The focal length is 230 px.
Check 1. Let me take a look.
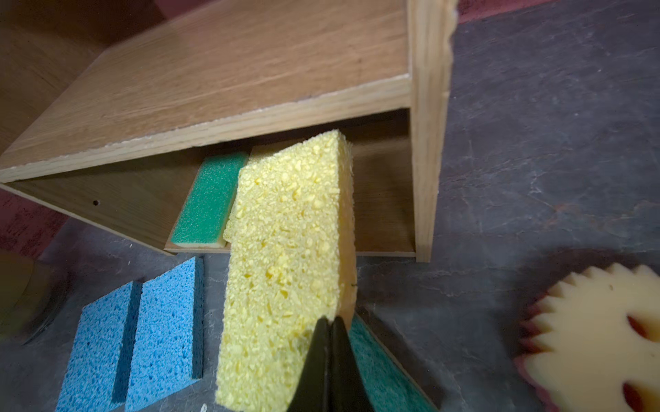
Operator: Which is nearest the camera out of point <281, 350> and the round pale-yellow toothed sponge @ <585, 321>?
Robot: Point <281, 350>
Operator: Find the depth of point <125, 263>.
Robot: 33.6 centimetres
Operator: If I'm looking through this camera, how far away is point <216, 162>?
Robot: 30.7 centimetres
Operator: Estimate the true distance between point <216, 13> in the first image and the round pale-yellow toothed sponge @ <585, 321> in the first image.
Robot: 30.3 centimetres
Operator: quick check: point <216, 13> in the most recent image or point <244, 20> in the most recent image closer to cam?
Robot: Point <244, 20> in the most recent image
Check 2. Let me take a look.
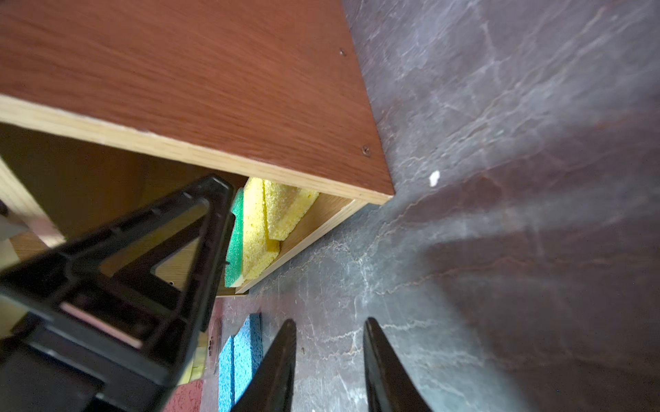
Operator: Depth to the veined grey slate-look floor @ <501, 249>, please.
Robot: 9.0 centimetres
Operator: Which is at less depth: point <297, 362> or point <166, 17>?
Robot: Point <166, 17>
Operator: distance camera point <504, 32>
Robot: 10.0 centimetres
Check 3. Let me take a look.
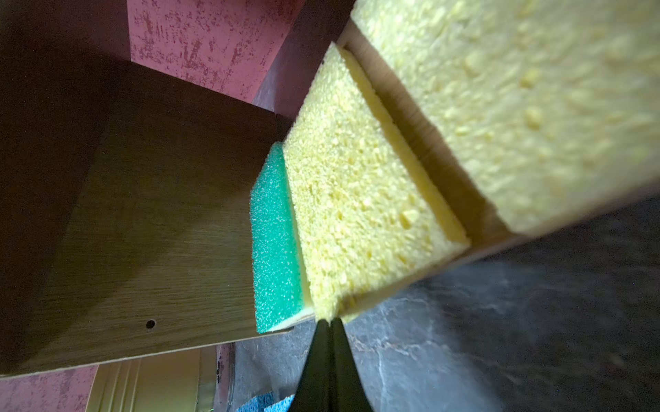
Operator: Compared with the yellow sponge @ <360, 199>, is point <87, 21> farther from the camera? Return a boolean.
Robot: True
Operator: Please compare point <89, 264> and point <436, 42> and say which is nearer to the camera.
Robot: Point <436, 42>
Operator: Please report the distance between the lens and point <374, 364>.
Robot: 12.3 centimetres
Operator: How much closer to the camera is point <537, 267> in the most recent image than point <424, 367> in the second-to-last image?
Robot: 3.5 centimetres
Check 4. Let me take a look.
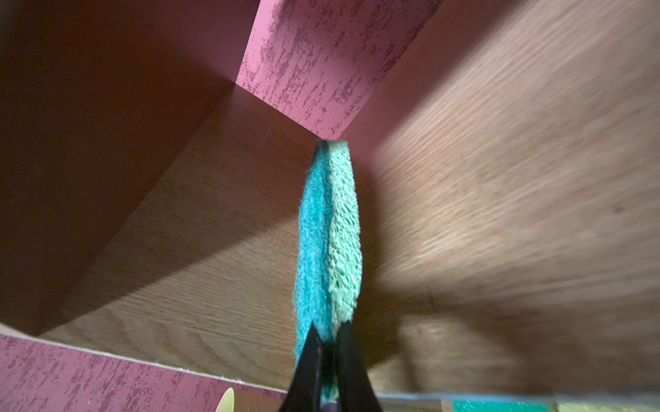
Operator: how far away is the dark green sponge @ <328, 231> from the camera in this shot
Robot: 10.0 centimetres
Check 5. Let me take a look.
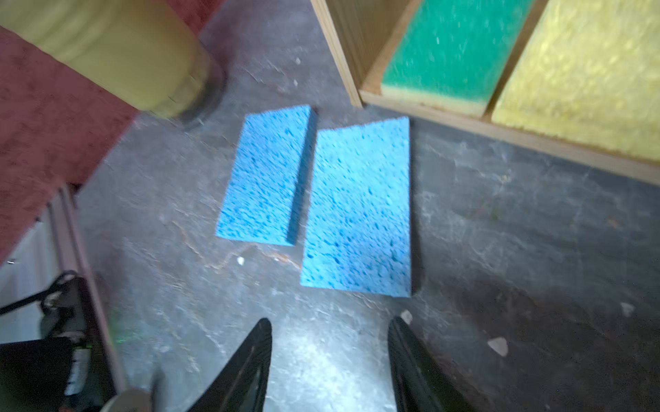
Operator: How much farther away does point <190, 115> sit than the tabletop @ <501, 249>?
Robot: 15.0 centimetres
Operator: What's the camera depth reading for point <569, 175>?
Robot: 13.8 centimetres
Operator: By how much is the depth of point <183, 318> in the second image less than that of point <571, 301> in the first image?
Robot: 4.2 centimetres
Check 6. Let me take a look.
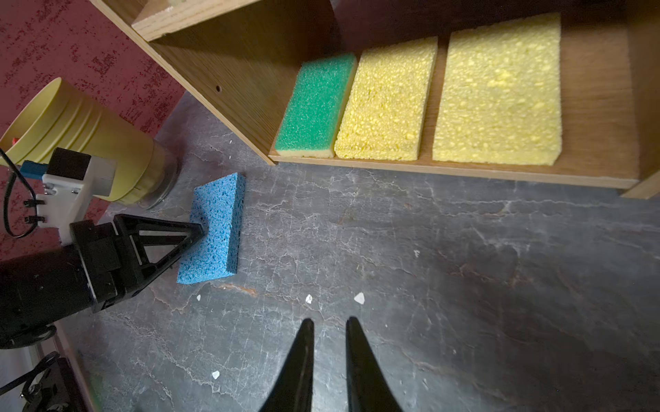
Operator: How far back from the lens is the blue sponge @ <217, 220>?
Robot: 28.1 centimetres
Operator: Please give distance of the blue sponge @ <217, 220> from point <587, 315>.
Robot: 32.5 centimetres
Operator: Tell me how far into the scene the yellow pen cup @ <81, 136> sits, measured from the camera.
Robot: 27.7 centimetres
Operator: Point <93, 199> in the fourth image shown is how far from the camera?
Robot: 11.0 centimetres
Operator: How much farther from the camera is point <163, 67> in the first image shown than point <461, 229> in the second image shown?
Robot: 5.0 centimetres
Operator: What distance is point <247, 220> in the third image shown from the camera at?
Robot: 22.2 centimetres
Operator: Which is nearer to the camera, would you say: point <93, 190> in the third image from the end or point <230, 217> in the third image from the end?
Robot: Point <93, 190> in the third image from the end
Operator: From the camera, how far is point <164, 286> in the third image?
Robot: 17.1 centimetres
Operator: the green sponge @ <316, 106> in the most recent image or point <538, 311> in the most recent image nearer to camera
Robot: Point <538, 311> in the most recent image
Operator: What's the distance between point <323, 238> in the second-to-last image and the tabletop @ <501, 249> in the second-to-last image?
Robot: 11.2 centimetres
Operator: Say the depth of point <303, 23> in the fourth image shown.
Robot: 35.8 centimetres
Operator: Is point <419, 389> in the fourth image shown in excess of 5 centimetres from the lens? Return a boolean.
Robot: True
